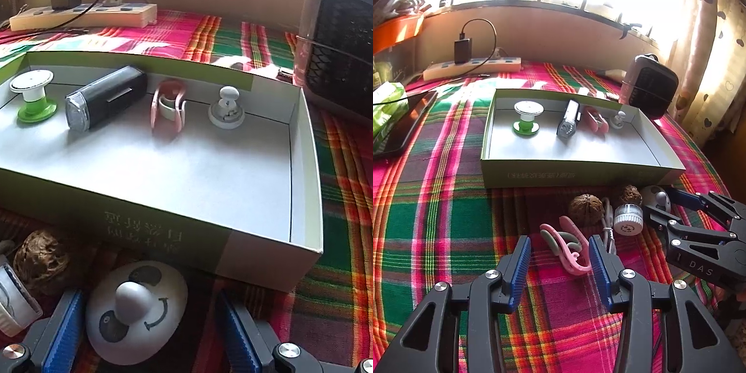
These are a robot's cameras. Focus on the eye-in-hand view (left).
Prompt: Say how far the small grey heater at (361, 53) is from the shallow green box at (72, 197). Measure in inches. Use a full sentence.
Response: A string stretched from the small grey heater at (361, 53) to the shallow green box at (72, 197) would measure 9.4 in.

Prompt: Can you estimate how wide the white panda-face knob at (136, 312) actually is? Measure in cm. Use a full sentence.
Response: The white panda-face knob at (136, 312) is approximately 1.3 cm in width.

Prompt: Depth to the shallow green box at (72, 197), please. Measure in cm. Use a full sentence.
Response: In camera coordinates, the shallow green box at (72, 197) has a depth of 12.0 cm.

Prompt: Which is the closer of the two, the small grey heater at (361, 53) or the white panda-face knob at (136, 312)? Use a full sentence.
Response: Looking at the small grey heater at (361, 53) and the white panda-face knob at (136, 312), the camera sits closer to the white panda-face knob.

